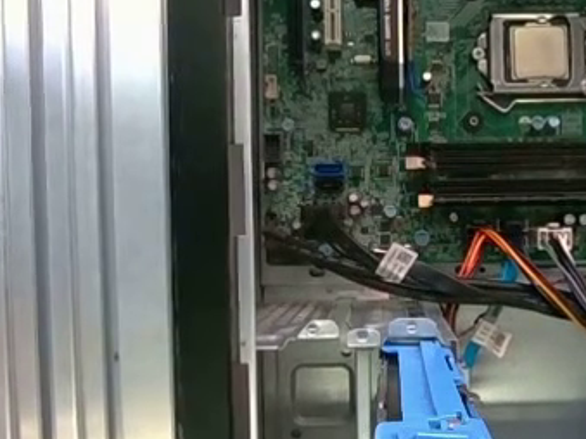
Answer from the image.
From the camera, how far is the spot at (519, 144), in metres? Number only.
0.369

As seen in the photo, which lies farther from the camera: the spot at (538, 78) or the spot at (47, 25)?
spot at (47, 25)

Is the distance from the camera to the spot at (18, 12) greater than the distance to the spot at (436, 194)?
yes

